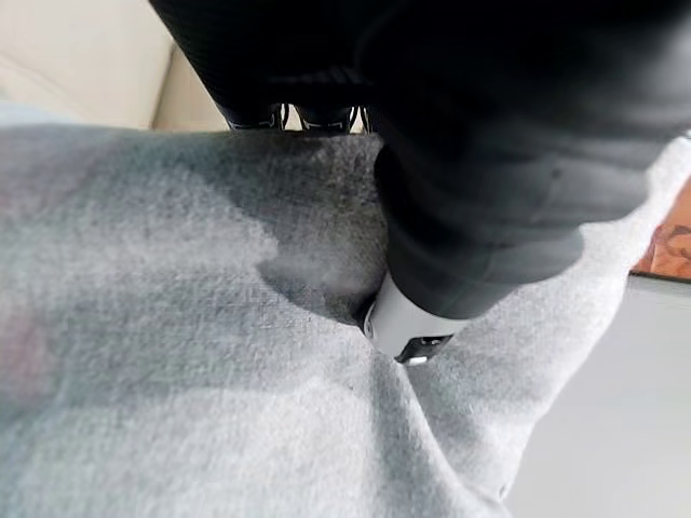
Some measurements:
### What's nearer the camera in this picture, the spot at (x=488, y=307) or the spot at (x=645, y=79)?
The spot at (x=645, y=79)

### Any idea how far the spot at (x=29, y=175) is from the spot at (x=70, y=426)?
2.8in

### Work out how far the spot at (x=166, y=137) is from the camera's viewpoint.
3.7in

